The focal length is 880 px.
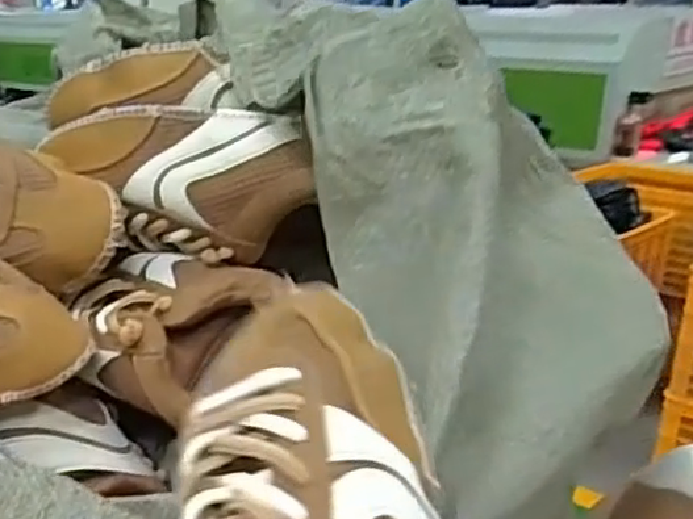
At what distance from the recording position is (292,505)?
0.243 m

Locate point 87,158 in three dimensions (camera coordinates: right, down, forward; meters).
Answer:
(-0.144, -0.057, 0.479)

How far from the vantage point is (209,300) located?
441 millimetres

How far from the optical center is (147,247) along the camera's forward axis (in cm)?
49.8

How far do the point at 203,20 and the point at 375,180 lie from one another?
0.914 ft

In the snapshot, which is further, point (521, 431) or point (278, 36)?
point (278, 36)

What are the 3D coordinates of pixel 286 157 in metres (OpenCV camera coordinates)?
(-0.032, -0.051, 0.452)

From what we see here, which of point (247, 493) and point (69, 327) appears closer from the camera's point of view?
point (247, 493)

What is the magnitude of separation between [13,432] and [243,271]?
0.479 ft

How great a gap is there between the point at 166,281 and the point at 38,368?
0.091 metres

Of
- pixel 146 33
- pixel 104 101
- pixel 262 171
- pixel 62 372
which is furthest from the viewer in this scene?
pixel 146 33

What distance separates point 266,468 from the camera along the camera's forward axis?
25.6 centimetres

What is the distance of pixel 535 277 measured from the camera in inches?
17.30

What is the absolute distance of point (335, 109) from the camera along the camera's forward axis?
0.391 m

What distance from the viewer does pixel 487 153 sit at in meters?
0.391

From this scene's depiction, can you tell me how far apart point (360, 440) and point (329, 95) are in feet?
0.592

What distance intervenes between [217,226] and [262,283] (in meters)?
0.039

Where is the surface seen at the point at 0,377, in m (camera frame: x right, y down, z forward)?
(-0.164, 0.055, 0.393)

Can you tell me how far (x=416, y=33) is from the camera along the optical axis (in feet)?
1.388

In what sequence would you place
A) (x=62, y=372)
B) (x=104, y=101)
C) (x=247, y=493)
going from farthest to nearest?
(x=104, y=101), (x=62, y=372), (x=247, y=493)

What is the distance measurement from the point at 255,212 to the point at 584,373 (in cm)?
17.4

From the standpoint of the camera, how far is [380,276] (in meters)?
0.394

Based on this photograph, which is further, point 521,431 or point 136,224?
point 136,224
